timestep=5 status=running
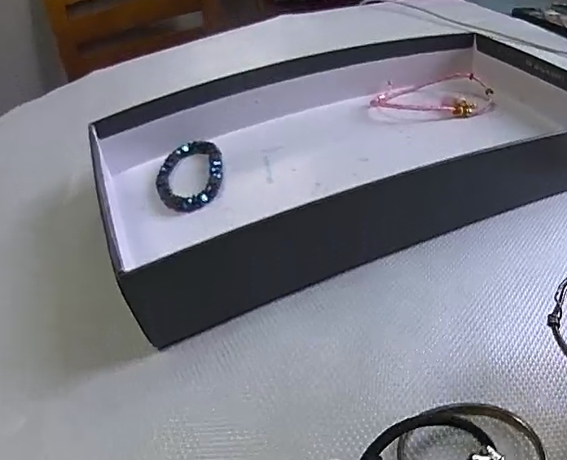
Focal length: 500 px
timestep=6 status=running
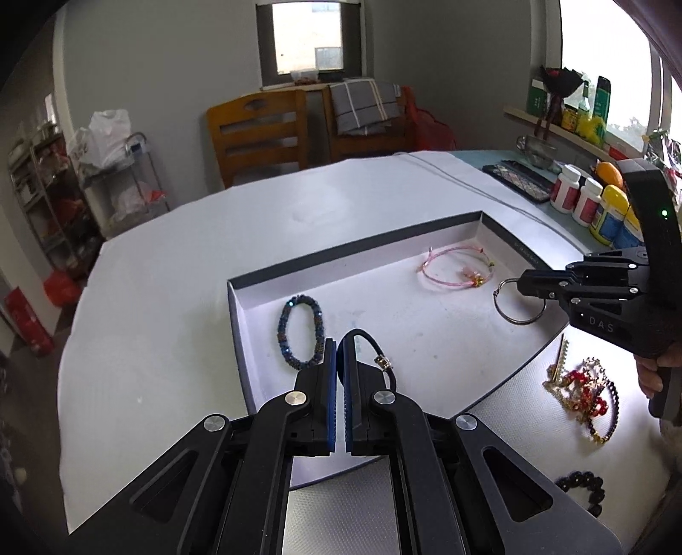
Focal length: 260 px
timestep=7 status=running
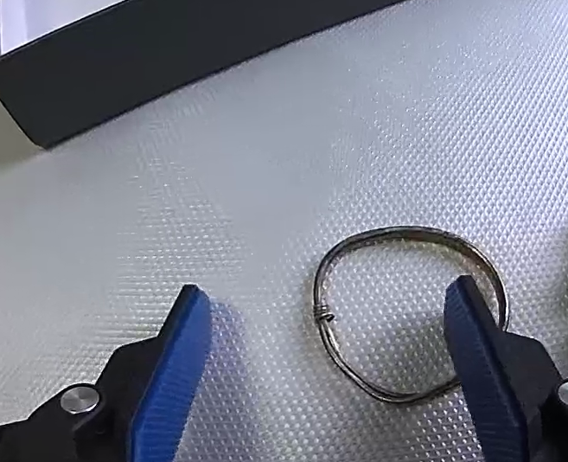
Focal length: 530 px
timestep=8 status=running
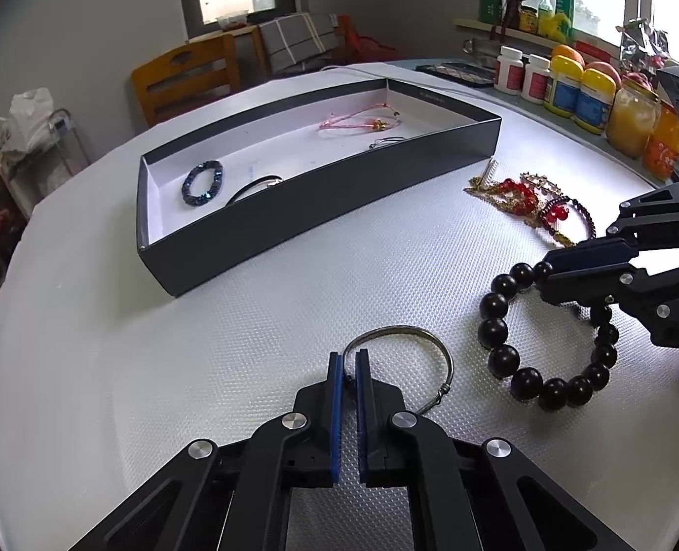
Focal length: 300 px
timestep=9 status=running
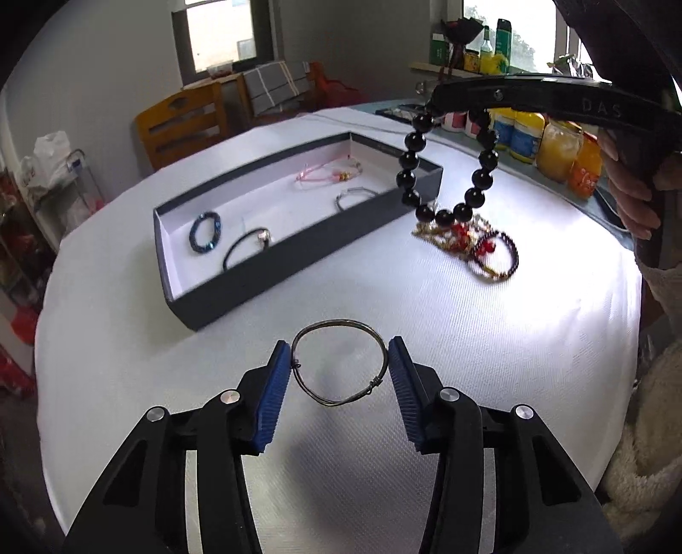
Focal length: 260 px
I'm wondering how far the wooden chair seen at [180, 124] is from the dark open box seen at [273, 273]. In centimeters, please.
Around 113.7 cm, point to point.

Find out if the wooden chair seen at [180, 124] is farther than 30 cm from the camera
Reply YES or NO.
YES

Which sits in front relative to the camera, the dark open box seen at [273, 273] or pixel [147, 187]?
I'd say the dark open box seen at [273, 273].

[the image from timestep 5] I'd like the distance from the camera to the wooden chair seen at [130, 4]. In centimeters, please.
Maybe 109.8 cm.

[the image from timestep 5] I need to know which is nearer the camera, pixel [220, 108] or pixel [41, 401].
Pixel [41, 401] is the nearer one.

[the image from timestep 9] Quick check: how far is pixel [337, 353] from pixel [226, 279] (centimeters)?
They're about 9.3 cm apart.

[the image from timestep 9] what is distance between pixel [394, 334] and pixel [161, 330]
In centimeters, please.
Somewhere around 19.1 cm.

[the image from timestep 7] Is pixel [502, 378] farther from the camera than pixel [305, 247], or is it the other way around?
It would be pixel [305, 247].

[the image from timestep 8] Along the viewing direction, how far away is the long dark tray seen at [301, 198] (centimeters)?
I'd estimate 17.0 cm.

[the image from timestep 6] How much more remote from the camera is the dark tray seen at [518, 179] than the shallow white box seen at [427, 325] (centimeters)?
Looks like 22.4 cm.

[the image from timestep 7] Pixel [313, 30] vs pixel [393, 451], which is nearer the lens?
Going with pixel [393, 451].

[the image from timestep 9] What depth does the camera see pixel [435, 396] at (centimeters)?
About 7.5 cm from the camera.

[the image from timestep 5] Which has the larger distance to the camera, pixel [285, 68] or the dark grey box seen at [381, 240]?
Pixel [285, 68], I'd say.

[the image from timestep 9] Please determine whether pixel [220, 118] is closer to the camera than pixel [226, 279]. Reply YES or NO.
NO

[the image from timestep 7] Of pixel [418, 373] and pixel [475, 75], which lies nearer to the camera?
pixel [418, 373]

